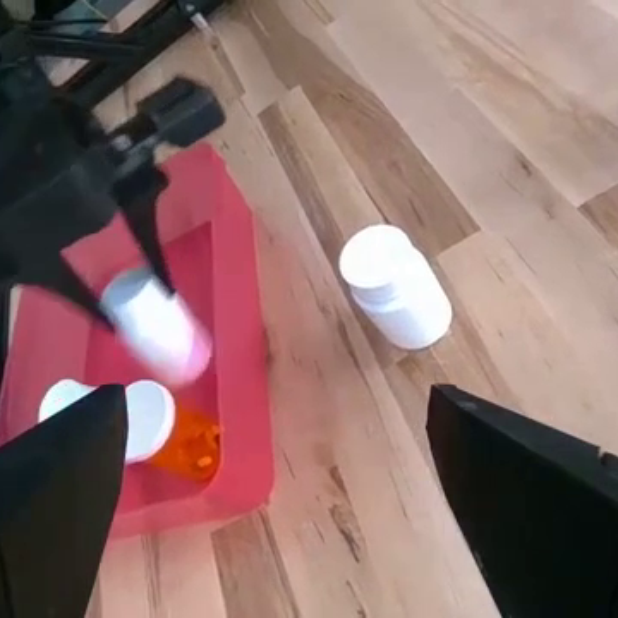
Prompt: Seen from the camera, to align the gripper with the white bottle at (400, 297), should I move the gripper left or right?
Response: right

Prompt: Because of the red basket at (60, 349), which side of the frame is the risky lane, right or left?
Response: left

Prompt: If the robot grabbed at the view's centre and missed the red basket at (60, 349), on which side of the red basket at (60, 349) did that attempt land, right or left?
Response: right

